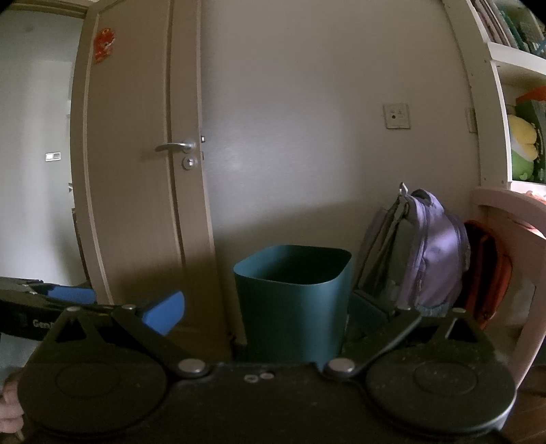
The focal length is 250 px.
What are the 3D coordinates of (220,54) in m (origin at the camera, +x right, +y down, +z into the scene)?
(-0.185, -0.694, 0.821)

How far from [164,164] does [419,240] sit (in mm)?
875

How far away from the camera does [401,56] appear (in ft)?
2.005

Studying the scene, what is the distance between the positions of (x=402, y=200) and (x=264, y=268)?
1.247 ft

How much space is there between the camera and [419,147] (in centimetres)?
67.1

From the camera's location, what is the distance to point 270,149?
0.866m

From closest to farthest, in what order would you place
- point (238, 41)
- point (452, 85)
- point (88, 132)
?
point (452, 85) < point (238, 41) < point (88, 132)

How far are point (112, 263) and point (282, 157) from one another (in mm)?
916

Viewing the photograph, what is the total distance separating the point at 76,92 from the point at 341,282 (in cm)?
143.5

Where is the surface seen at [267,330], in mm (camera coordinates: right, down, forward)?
(0, 195, 476)

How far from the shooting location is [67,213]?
6.024 ft

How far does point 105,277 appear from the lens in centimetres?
108.7

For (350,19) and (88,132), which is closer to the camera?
(350,19)

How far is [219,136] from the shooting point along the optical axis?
36.23 inches

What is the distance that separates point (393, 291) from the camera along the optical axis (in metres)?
0.504

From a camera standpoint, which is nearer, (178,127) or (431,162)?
(431,162)

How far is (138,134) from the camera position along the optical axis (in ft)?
2.916

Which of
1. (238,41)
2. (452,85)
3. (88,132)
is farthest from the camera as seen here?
(88,132)

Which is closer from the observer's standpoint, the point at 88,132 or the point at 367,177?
the point at 367,177

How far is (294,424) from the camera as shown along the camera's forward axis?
0.038 metres

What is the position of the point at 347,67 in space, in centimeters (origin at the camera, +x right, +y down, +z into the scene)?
(26.7, -54.3, 69.2)

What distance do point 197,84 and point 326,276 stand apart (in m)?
0.787

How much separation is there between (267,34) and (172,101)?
1.459 feet
